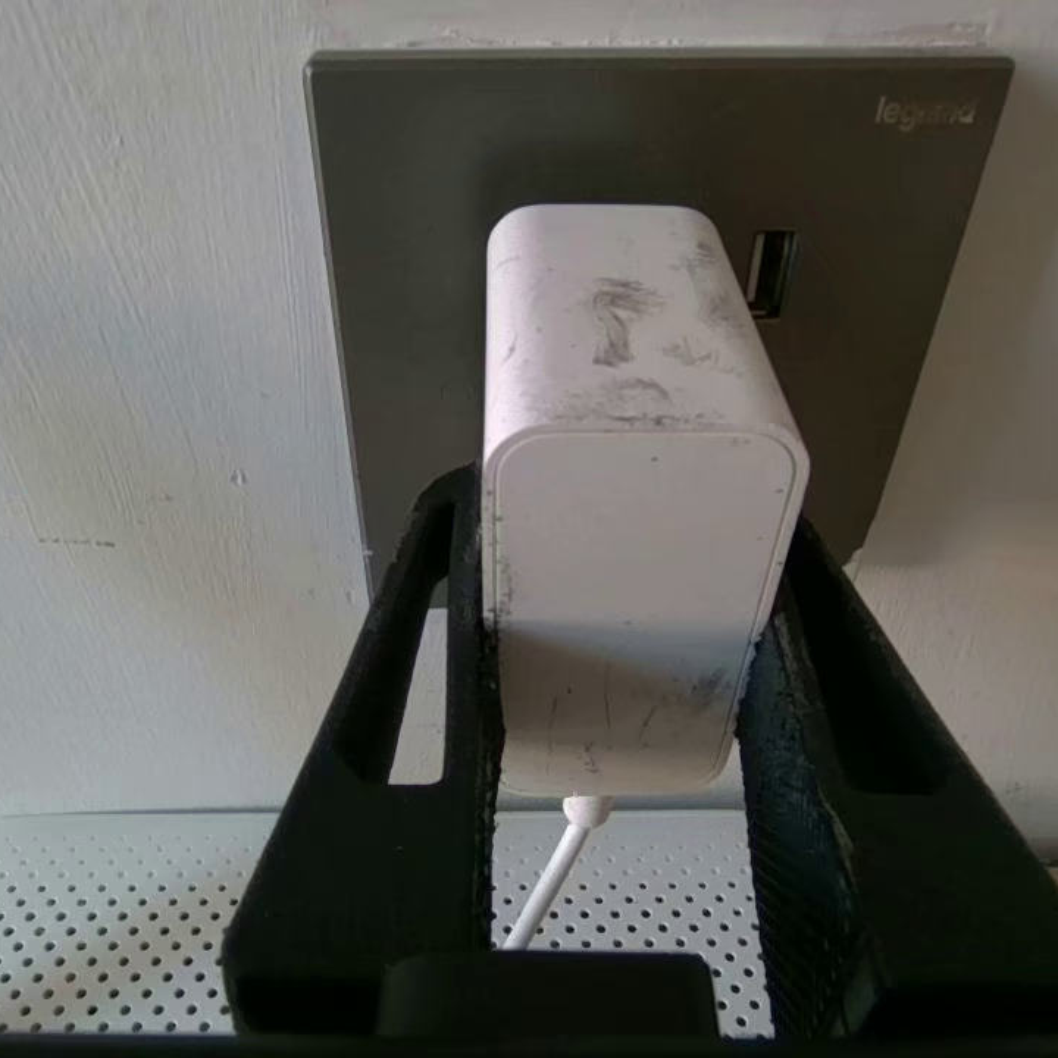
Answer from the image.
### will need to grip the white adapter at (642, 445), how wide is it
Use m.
Approximately 0.030 m.

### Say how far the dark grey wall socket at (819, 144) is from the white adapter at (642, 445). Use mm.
62 mm

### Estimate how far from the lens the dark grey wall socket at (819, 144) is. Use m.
Maybe 0.123 m.

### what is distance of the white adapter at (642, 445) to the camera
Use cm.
It's roughly 8.7 cm from the lens.

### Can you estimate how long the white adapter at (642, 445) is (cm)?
I'd put the white adapter at (642, 445) at 7.1 cm.

